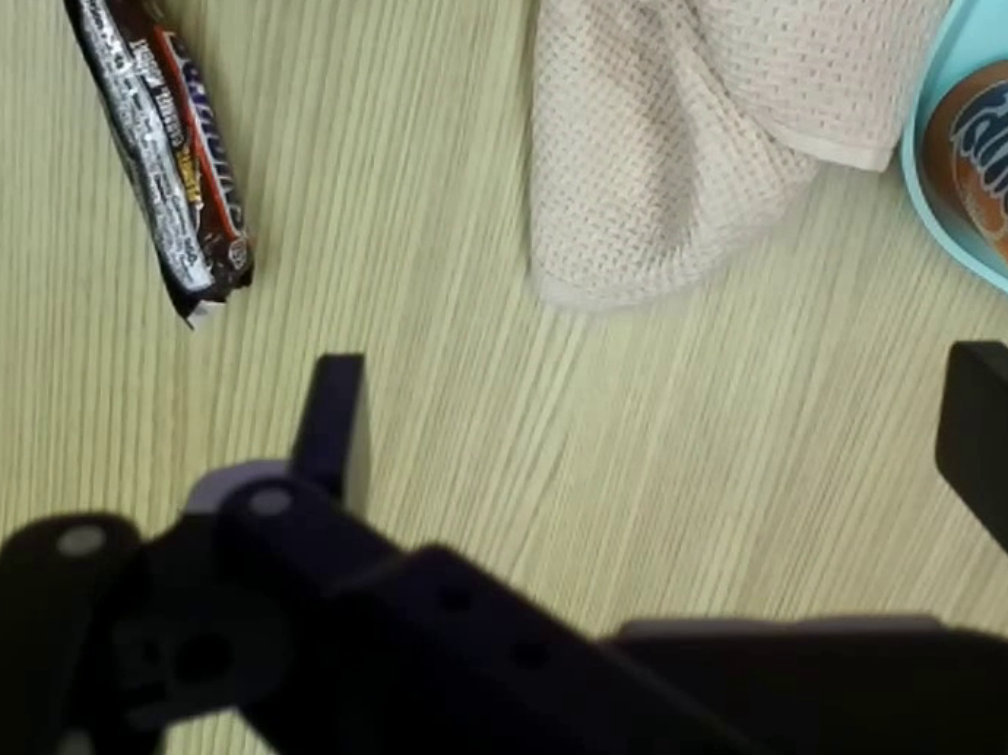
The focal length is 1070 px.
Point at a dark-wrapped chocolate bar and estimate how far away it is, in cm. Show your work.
Position in the image: (149, 82)
Opposite edges: (112, 131), (206, 97)
Size in the image = √((206 − 112)² + (131 − 97)²) = 100 px
Actual size ≈ 3.3 cm
Distance from the camera = focal length × actual size ÷ size in the image = 1070 × 3.3 ÷ 100 = 35.3 cm
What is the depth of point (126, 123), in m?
0.36
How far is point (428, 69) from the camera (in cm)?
37.0
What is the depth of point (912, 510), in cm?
43.1
